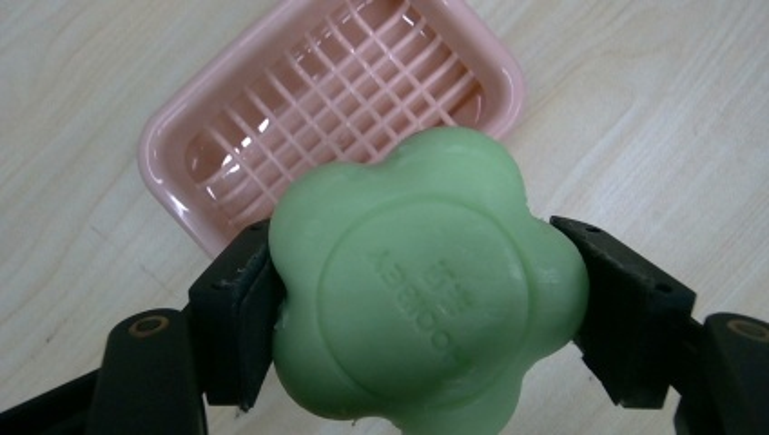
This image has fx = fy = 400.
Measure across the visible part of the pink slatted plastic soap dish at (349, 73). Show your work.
Actual size ≈ 12.7 cm
Edge pixels: (143, 171), (486, 30)
Size in pixels = sqrt((486 - 143)^2 + (171 - 30)^2) = 371 px
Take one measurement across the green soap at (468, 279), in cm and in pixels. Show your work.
Actual size ≈ 5.8 cm
Edge pixels: (286, 286), (585, 276)
Size in pixels = sqrt((585 - 286)^2 + (286 - 276)^2) = 299 px
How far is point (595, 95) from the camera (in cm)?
16.7
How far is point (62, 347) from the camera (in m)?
0.161
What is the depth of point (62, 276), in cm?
16.1
